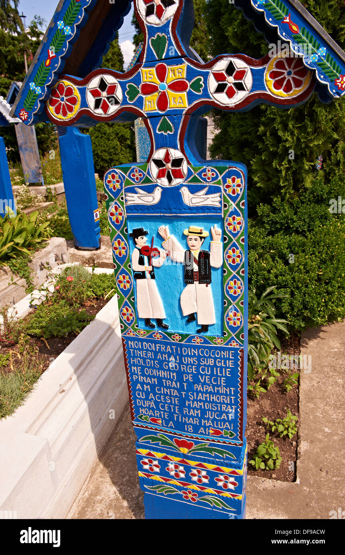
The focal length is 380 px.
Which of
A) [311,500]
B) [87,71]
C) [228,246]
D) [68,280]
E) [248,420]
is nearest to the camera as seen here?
[228,246]

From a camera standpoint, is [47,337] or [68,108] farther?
[47,337]

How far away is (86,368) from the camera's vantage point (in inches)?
123

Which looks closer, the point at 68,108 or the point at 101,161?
the point at 68,108

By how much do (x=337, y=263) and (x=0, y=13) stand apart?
19084mm

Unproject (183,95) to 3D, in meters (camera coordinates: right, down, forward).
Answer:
(0.05, -0.81, 1.68)

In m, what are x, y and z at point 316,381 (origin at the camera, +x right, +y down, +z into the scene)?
(1.41, 1.02, 3.71)

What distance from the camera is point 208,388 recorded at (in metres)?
2.03

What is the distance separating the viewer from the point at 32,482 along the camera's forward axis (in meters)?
2.23

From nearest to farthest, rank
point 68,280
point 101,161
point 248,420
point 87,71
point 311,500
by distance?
point 87,71, point 311,500, point 248,420, point 68,280, point 101,161

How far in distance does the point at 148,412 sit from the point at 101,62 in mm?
2077

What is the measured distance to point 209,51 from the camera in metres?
4.95

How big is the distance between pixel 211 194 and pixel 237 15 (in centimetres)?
353

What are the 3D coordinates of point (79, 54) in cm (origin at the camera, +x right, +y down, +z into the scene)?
(-48, -114, 193)

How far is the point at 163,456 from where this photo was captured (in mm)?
2279

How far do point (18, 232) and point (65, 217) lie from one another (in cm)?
322

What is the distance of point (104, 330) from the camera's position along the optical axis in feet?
11.4

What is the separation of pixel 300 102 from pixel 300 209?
2.81 meters

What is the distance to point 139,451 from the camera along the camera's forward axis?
2338 millimetres

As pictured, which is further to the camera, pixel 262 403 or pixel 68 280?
pixel 68 280

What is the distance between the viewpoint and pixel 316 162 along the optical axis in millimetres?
4320

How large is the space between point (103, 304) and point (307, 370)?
227 centimetres

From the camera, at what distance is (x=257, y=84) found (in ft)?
5.13
